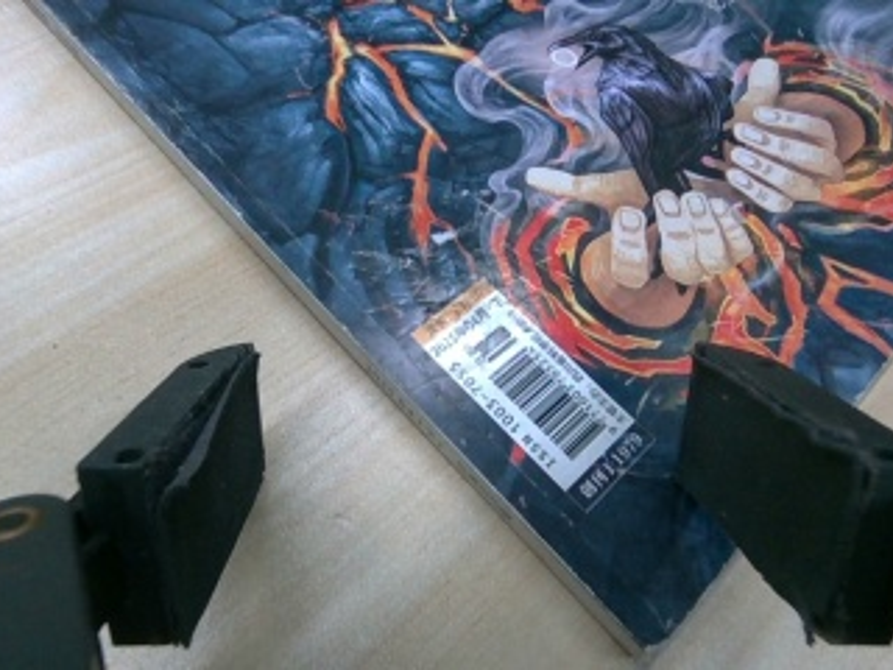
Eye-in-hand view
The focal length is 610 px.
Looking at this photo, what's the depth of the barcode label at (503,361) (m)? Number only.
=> 0.128
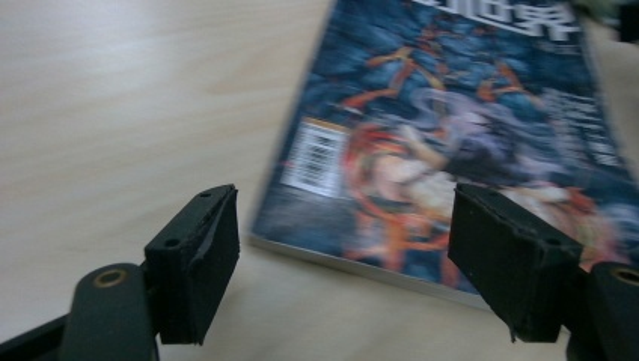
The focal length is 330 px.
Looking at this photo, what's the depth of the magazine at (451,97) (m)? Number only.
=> 0.190
